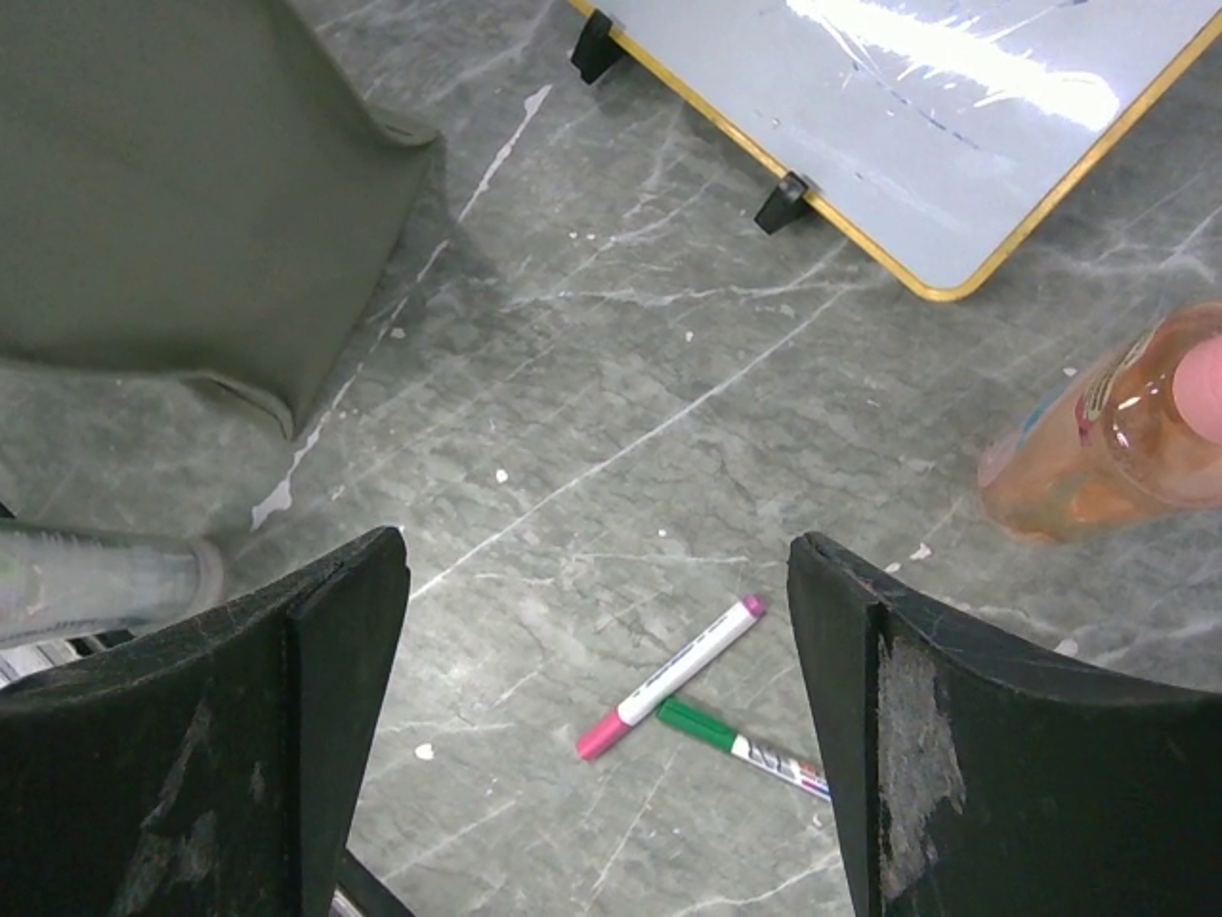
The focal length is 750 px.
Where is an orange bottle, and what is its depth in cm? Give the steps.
Location: (1098, 449)
Edges: (1093, 367), (1131, 522)
Apparent size = √((1131 - 1093)² + (522 - 367)²) = 160 px
Real size ≈ 5.1 cm
Distance = focal length · real size / apparent size = 750 · 5.1 / 160 = 23.9 cm
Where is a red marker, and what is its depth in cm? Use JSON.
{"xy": [669, 679], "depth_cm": 38.3}
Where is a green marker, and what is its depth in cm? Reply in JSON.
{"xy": [749, 749], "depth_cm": 37.0}
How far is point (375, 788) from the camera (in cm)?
42.2
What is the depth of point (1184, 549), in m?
0.35
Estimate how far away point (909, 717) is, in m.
0.09
